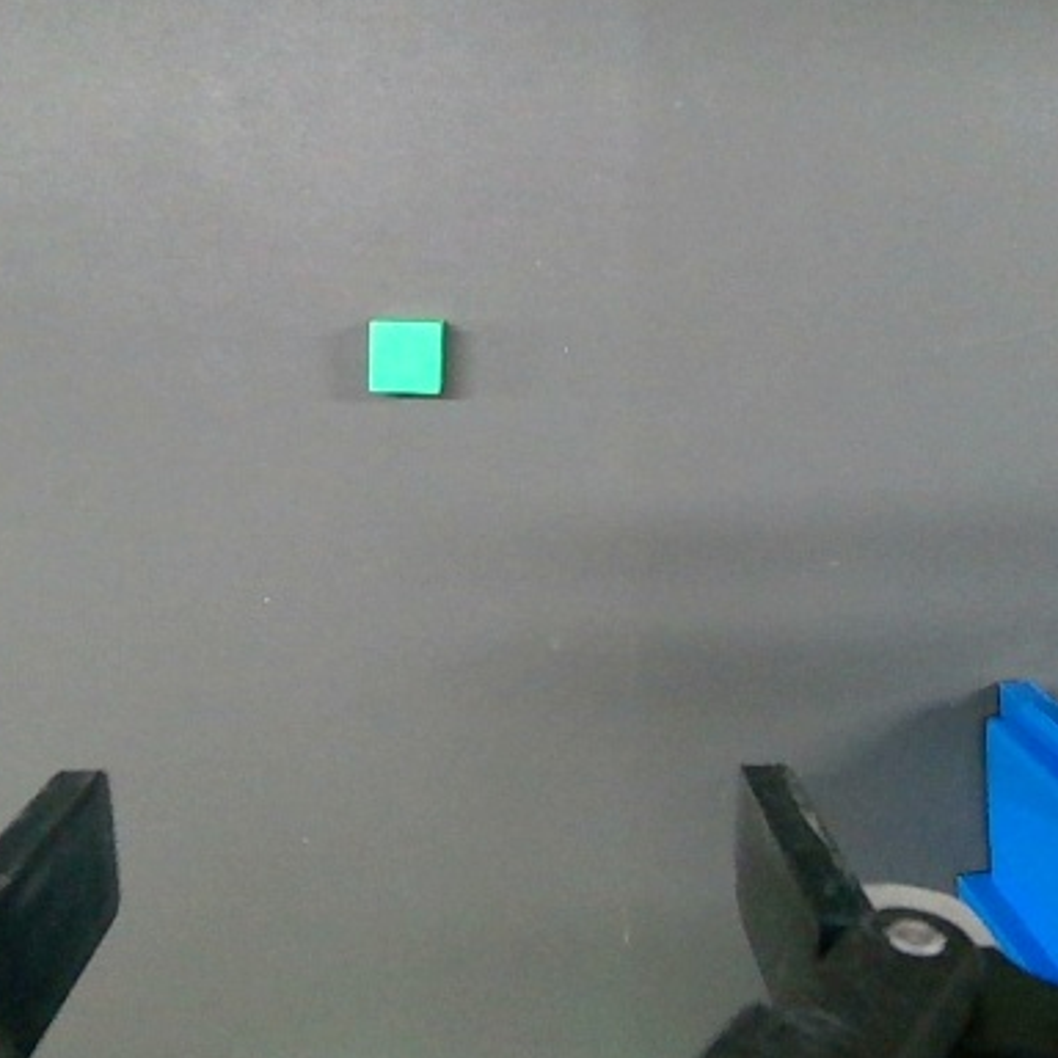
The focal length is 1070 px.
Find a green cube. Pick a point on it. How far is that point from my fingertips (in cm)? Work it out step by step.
Where the fingertips would meet: pixel (429, 839), depth ≈ 16.4 cm
Green cube: pixel (406, 362), depth ≈ 53.0 cm
Forward = object depth − fingertip depth = 53.0 − 16.4 = 36.6 cm
Right of the fingertips ≈ -3.4 cm
Down from the fingertips ≈ -9.9 cm
Straight-line distance = √(forward² + right² + down²) = √(36.6² + (-3.4)² + (-9.9)²) = 38.1 cm
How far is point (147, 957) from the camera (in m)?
0.623
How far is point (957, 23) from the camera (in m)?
0.529
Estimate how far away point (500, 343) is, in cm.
55.9
